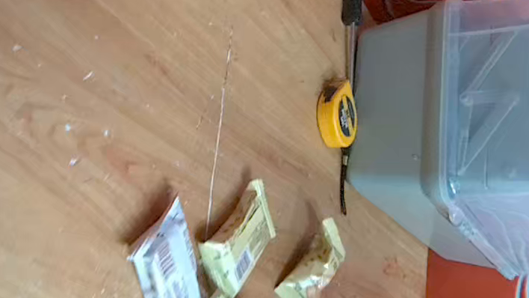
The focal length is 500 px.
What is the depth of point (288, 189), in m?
0.465
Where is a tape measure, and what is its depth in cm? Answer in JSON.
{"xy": [335, 103], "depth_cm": 51.3}
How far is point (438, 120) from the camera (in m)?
0.487
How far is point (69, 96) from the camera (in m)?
0.279
